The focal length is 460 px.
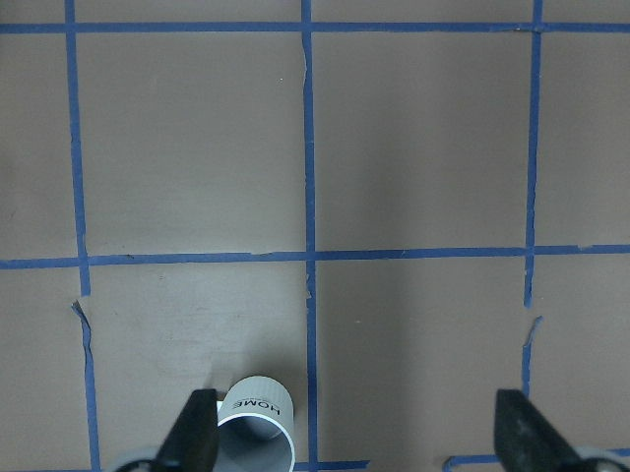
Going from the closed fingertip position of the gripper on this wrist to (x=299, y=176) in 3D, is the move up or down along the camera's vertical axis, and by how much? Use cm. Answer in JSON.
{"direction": "up", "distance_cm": 12.1}

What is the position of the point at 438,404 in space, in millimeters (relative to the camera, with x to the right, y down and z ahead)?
(133, 190, 509)

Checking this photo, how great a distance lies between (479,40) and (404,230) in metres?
0.21

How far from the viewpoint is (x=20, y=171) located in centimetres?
46.8

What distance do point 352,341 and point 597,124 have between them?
1.160ft

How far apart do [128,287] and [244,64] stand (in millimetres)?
264

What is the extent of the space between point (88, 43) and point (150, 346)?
320mm

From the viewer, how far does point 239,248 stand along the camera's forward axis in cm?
48.5

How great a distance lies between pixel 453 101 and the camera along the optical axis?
0.48 metres

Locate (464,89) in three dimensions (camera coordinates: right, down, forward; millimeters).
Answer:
(153, -153, 480)

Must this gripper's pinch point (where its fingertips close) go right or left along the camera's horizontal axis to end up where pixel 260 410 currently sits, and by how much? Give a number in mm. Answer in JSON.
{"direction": "left", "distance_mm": 67}

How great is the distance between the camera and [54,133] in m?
0.47

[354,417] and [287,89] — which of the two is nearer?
[287,89]

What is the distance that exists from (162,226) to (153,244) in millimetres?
22

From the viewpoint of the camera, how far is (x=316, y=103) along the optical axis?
475mm

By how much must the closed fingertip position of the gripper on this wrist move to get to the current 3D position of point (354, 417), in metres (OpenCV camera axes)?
(0.028, 0.144, 0.346)

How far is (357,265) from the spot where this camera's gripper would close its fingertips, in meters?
0.33

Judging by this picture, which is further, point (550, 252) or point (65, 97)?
point (550, 252)

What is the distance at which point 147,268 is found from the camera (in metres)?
0.48

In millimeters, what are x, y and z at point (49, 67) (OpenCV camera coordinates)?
(-274, -171, 460)

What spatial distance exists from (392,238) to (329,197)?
8.1cm

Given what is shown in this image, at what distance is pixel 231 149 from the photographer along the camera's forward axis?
1.559 feet

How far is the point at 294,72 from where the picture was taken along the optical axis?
471 millimetres

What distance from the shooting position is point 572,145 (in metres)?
0.49

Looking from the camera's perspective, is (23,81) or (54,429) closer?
(23,81)
